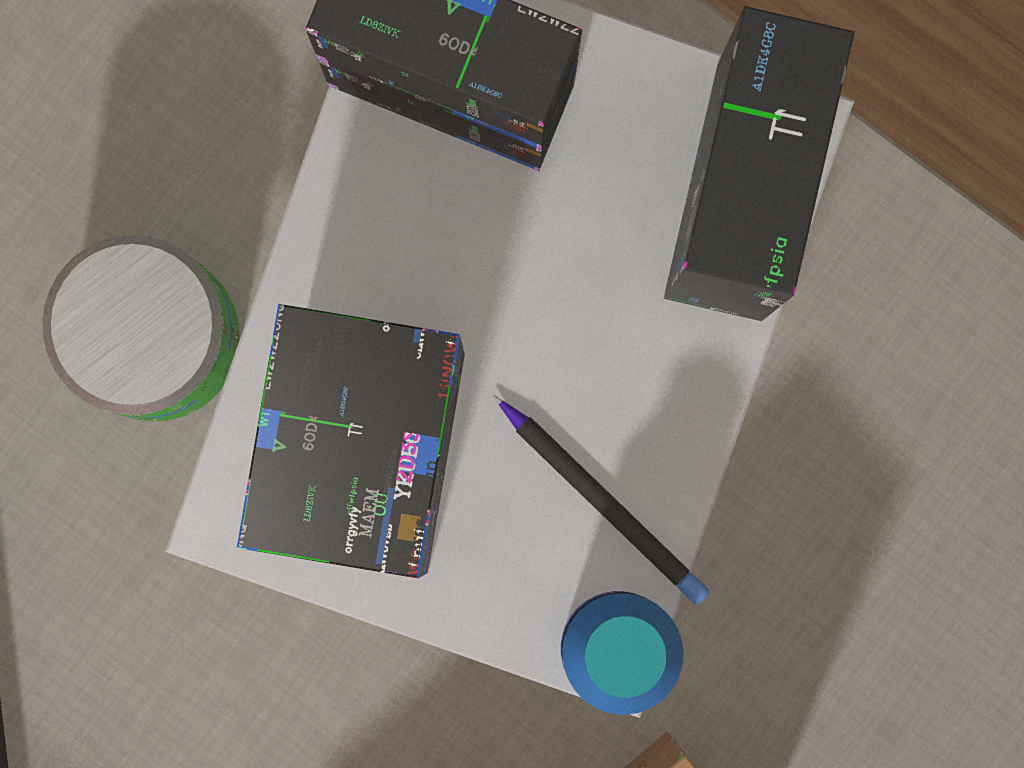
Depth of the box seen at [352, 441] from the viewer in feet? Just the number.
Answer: 4.4
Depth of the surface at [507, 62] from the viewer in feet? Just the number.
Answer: 4.4
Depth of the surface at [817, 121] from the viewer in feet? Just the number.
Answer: 4.4
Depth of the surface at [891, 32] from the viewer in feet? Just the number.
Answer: 8.0
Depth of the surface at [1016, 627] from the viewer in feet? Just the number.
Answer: 5.5
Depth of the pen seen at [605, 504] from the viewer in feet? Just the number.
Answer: 4.9
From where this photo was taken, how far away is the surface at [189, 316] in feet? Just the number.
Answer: 5.1
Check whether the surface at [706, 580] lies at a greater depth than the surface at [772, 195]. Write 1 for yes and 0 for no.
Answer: 1
